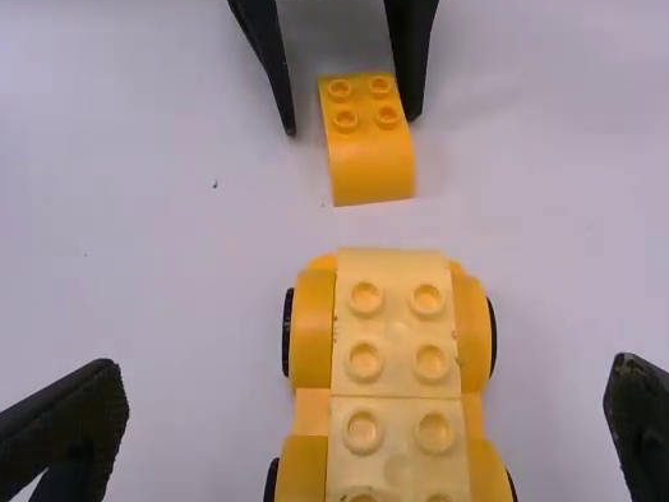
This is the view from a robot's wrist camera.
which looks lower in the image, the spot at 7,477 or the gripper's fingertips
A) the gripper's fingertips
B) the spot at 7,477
B

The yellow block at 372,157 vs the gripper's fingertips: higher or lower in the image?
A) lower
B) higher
B

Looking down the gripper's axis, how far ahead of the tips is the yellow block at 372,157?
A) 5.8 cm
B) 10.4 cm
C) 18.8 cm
B

